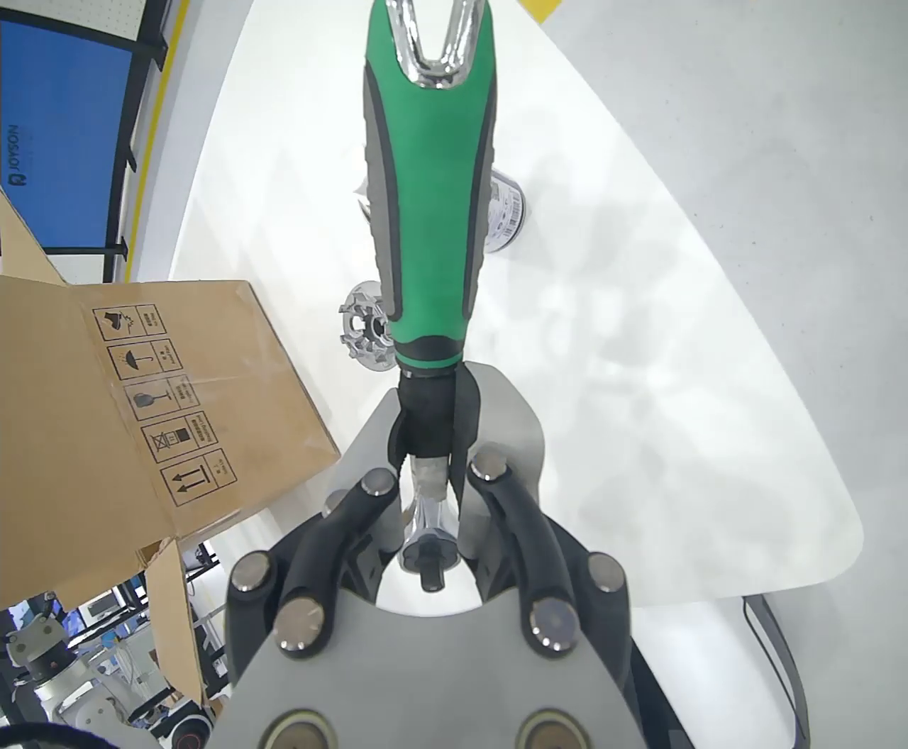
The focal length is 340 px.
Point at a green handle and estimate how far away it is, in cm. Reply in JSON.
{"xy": [427, 136], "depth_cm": 6.8}
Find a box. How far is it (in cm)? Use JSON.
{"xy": [156, 412], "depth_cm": 27.1}
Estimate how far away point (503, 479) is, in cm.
8.3
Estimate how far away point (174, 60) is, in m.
1.542
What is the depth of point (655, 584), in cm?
21.6
